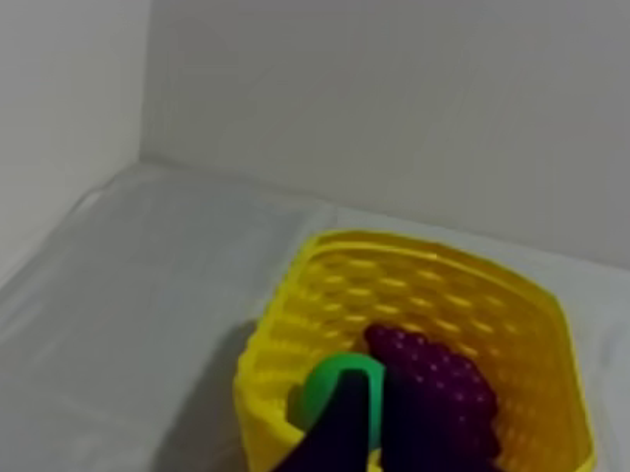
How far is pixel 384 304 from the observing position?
1.511 ft

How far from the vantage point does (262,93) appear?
70.8cm

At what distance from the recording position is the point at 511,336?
16.58 inches

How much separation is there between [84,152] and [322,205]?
286mm

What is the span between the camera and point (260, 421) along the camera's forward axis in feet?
0.887

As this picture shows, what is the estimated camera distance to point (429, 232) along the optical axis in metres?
0.713

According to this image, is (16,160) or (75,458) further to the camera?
(16,160)

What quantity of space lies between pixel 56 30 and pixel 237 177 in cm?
31.8

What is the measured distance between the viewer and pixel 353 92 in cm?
68.5

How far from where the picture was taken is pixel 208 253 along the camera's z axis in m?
0.595

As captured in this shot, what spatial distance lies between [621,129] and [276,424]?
0.571 meters

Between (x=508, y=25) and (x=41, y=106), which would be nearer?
(x=41, y=106)

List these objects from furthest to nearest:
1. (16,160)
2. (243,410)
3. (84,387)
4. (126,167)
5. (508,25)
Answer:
(126,167) → (508,25) → (16,160) → (84,387) → (243,410)

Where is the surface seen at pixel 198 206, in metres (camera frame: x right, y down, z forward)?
(-0.133, -0.034, 0.677)

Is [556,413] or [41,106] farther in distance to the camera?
[41,106]

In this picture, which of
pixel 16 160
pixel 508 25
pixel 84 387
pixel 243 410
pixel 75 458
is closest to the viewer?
pixel 243 410

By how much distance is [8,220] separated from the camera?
0.503 meters

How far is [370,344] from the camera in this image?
0.450 metres

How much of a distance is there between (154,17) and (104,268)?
1.086ft

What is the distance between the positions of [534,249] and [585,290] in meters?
0.094

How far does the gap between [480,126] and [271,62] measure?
0.841 feet

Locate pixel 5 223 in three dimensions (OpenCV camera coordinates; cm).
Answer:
(-28.7, -1.3, 50.1)

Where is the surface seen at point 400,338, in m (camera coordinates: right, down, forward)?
(0.063, 0.076, 0.442)
